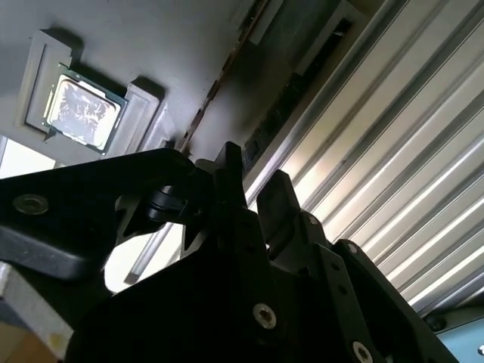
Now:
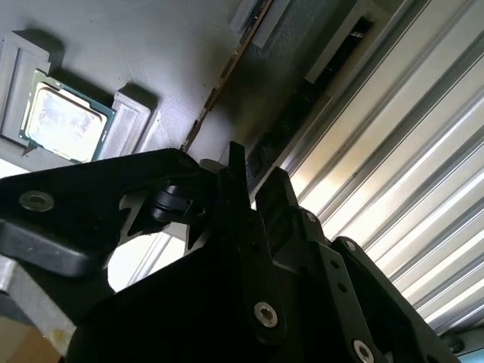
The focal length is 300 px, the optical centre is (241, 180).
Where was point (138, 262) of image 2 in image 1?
[145, 243]
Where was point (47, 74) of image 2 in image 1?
[68, 67]
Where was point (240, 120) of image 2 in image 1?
[238, 109]
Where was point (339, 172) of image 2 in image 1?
[328, 160]
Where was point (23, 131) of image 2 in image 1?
[45, 118]
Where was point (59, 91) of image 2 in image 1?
[78, 82]
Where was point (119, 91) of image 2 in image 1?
[132, 82]
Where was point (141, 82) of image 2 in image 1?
[150, 75]
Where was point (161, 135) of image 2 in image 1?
[168, 123]
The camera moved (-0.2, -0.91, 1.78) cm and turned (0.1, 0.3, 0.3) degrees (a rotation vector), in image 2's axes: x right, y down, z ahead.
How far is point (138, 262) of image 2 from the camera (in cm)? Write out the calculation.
Same point in image 1: (145, 243)
Lens distortion: small
With the camera's turn undone = (145, 243) rotated by (-0.1, -0.3, -0.3) degrees = (144, 244)
Shift in y = 244 - 262 = -18 px
Pixels from centre = 244 - 180 = 64 px
Depth = (focal length * move down - pixels from centre * move ahead) / shift = (300 * (-0.91) - 64 * 1.78) / (-18) = (-273 - 113.92) / (-18) = -386.92 / (-18) = 21.5 cm
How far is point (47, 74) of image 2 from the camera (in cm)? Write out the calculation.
Same point in image 1: (68, 67)
Lens distortion: small
With the camera's turn undone = (68, 67) rotated by (-0.1, -0.3, -0.3) degrees = (65, 68)
Shift in x = 65 - 47 = 18 px
Pixels from centre = 65 - 241 = -176 px
Depth = (focal length * move right - pixels from centre * move ahead) / shift = (300 * (-0.2) - (-176) * 1.78) / 18 = (-60 - (-313.28)) / 18 = 253.28 / 18 = 14.1 cm
